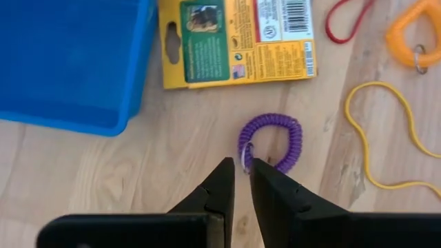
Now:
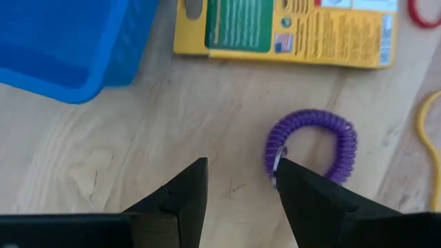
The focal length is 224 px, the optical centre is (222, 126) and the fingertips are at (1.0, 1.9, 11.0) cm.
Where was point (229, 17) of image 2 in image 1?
[198, 59]
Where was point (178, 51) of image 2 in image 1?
[167, 87]
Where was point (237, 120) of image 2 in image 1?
[216, 129]
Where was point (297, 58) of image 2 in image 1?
[249, 80]
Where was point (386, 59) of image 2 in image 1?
[312, 72]
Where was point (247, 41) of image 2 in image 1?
[213, 74]
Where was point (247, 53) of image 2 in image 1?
[215, 82]
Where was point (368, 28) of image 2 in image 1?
[296, 52]
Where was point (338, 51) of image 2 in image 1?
[277, 71]
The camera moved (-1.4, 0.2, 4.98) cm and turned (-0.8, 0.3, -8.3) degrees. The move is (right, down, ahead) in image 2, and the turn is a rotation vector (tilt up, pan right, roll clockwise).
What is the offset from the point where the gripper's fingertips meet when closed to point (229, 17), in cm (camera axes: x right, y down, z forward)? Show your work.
In image 1: (198, 59)
Lens distortion: small
Corrected for the turn = (198, 59) rotated by (0.8, -0.3, 8.3) degrees = (207, 53)
Disparity in y = 53 - 17 = 36 px
Pixels from centre = 53 - 126 = -73 px
Depth = (focal length · move down - pixels from centre · move ahead) / disparity = (224 · 0.2 - (-73) · 4.98) / 36 = (44.8 - (-363.54)) / 36 = 408.34 / 36 = 11.3 cm
Right of the camera = (x - centre x) · depth / focal length = (229 - 222) · 11.3 / 224 = 0.4 cm
Down from the camera = (y - centre y) · depth / focal length = (17 - 126) · 11.3 / 224 = -5.5 cm
From the fingertips = (right, down, depth) - fingertips = (0.4, -5.5, 11.3) - (1.0, 1.9, 11.0) = (-0.6, -7.4, 0.3) cm
Between the fingers? no
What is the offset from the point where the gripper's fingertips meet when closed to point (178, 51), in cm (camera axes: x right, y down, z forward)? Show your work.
In image 1: (167, 87)
Lens distortion: small
Corrected for the turn = (167, 87) rotated by (0.8, -0.3, 8.3) degrees = (172, 76)
Disparity in y = 76 - 51 = 25 px
Pixels from centre = 76 - 126 = -50 px
Depth = (focal length · move down - pixels from centre · move ahead) / disparity = (224 · 0.2 - (-50) · 4.98) / 25 = (44.8 - (-249)) / 25 = 293.8 / 25 = 11.8 cm
Right of the camera = (x - centre x) · depth / focal length = (178 - 222) · 11.8 / 224 = -2.3 cm
Down from the camera = (y - centre y) · depth / focal length = (51 - 126) · 11.8 / 224 = -4.0 cm
From the fingertips = (right, down, depth) - fingertips = (-2.3, -4.0, 11.8) - (1.0, 1.9, 11.0) = (-3.3, -5.9, 0.8) cm
Between the fingers? no
